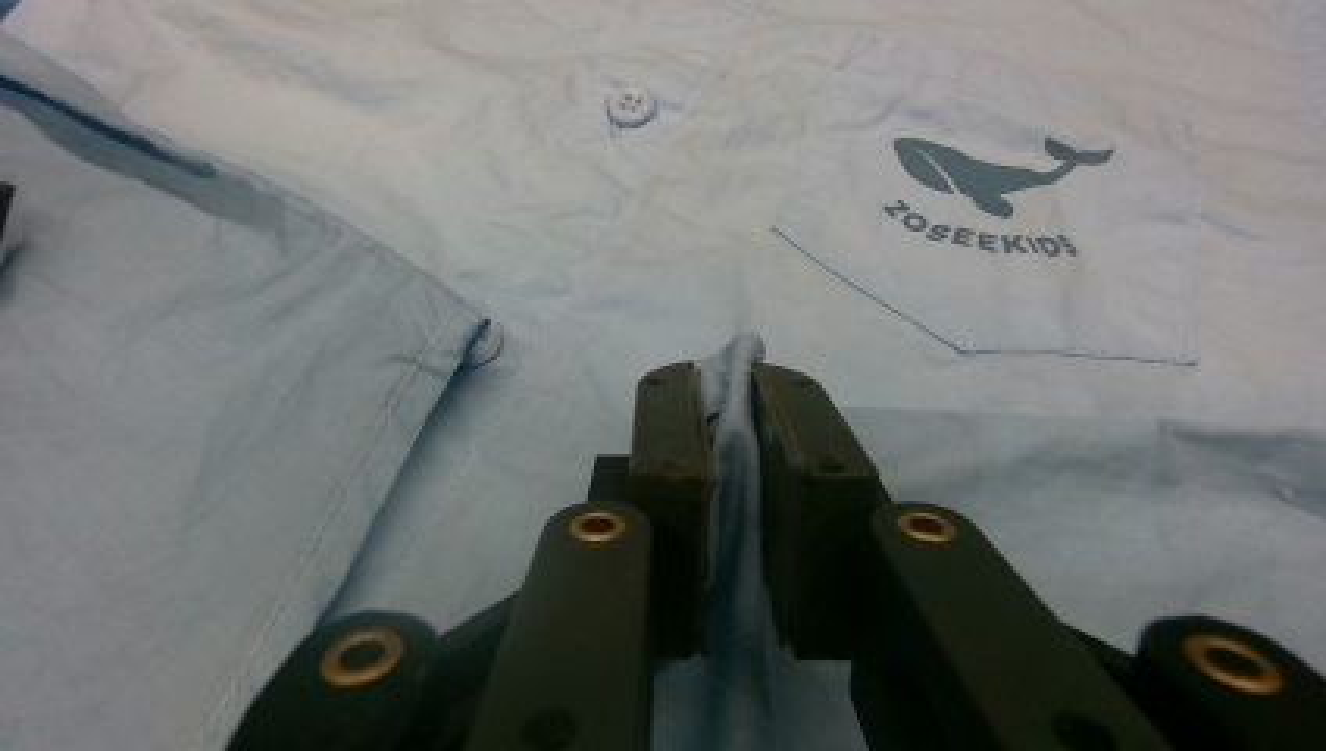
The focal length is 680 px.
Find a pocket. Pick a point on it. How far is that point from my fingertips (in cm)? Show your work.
Where the fingertips would meet: pixel (715, 414), depth: about 11.2 cm
Pocket: pixel (996, 198), depth: about 15.4 cm
Forward = object depth - fingertip depth = 15.4 - 11.2 = 4.2 cm
Right of the fingertips: about 6.7 cm
Down from the fingertips: about -4.7 cm
Straight-line distance = sqrt(forward^2 + right^2 + down^2) = sqrt(4.2^2 + 6.7^2 + (-4.7)^2) = 9.2 cm
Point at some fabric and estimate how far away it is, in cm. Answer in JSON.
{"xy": [232, 348], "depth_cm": 12.6}
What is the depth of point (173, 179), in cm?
15.0
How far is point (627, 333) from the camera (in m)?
0.13
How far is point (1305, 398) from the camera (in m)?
0.12
